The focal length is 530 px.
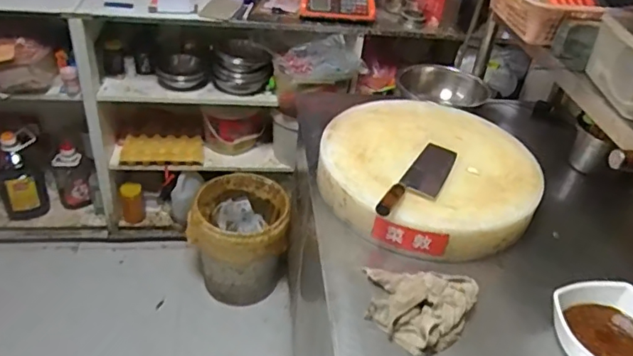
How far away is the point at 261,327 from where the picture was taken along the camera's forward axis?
181.2 centimetres

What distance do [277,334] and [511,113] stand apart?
1.037 metres

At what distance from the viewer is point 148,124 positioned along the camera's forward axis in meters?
2.058

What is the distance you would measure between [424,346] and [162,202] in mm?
1505

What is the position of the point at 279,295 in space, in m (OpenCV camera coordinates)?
(-0.133, 0.426, 1.915)

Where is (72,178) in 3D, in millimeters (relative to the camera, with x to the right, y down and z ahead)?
(-944, 1, 2031)

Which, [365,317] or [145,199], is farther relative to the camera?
[145,199]

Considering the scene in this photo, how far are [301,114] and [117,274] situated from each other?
100.8 cm

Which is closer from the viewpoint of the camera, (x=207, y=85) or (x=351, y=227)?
(x=351, y=227)

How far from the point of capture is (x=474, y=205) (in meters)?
1.014

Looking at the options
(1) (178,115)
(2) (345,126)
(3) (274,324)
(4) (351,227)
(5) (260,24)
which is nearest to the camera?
(4) (351,227)

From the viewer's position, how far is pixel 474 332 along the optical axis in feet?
2.962

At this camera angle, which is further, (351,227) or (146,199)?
(146,199)

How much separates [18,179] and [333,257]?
58.93 inches

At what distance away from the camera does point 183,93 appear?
183.6cm

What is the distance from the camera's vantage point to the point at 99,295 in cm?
198.1

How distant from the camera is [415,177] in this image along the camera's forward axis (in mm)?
1054

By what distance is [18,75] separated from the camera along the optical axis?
166.9cm

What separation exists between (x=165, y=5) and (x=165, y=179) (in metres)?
0.632

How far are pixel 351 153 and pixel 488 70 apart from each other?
3.047 feet

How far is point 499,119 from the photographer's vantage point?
1539 mm

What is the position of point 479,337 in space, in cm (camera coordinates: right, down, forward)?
(27.7, 27.1, 89.8)

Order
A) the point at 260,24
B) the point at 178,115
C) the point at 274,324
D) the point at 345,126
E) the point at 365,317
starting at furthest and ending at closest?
the point at 178,115 → the point at 274,324 → the point at 260,24 → the point at 345,126 → the point at 365,317
